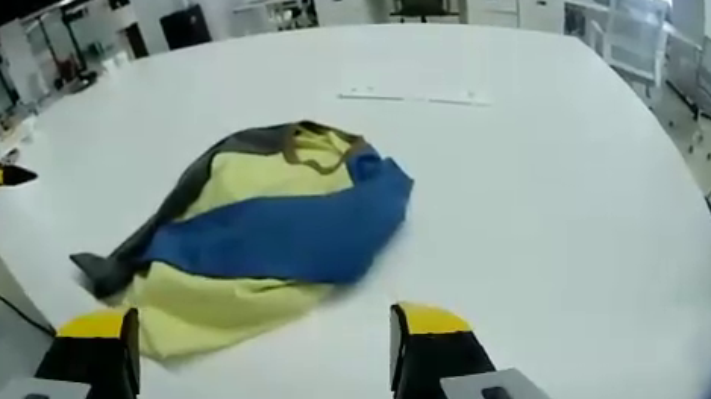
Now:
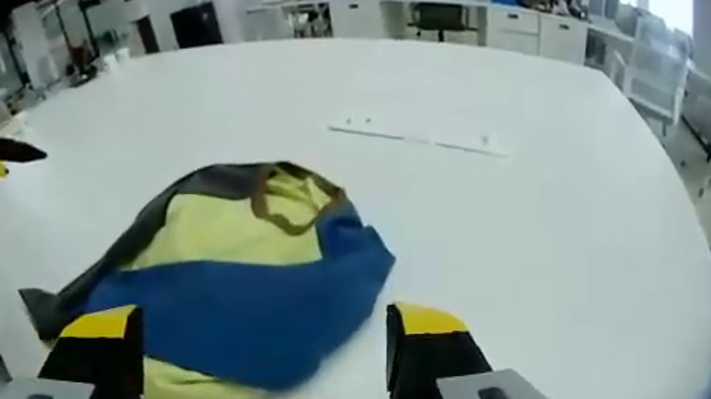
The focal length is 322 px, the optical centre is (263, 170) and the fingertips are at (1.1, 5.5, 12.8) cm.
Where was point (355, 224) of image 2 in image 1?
[375, 159]
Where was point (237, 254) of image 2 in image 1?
[284, 189]
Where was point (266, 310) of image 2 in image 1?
[316, 227]
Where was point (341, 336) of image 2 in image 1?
[379, 242]
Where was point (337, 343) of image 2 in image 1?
[376, 249]
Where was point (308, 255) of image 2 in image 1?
[342, 185]
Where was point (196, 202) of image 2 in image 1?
[236, 158]
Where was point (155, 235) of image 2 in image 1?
[203, 188]
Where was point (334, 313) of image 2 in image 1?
[370, 224]
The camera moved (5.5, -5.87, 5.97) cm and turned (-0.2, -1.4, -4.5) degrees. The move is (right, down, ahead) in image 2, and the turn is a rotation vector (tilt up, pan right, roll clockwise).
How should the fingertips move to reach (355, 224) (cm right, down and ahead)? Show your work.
Same point in image 1: (375, 159)
Lens distortion: small
Without the rotation = (375, 159) rotated by (0.2, 1.4, 4.5) degrees = (384, 167)
Parallax in y = 167 − 224 = -57 px
Pixels from centre = 167 − 170 = -3 px
Depth = (focal length × move down − pixels from centre × move ahead) / parallax = (322 × (-5.87) − (-3) × 5.97) / (-57) = (-1890.14 − (-17.91)) / (-57) = -1872.23 / (-57) = 32.8 cm
Right of the camera ≈ 9.7 cm
Down from the camera ≈ 5.7 cm
Offset = (right, down, depth) − fingertips = (9.7, 5.7, 32.8) − (1.1, 5.5, 12.8) = (8.6, 0.2, 20.0) cm
Would the fingertips close on that exact spot? no
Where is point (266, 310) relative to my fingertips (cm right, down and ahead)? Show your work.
Same point in image 1: (316, 227)
Lens distortion: too large to triangulate
Estimated depth ≈ 25.8 cm
Right of the camera ≈ 0.2 cm
Down from the camera ≈ 12.0 cm
Offset = (right, down, depth) − fingertips = (0.2, 12.0, 25.8) − (1.1, 5.5, 12.8) = (-0.9, 6.5, 13.0) cm
Would the fingertips close on that exact spot? no
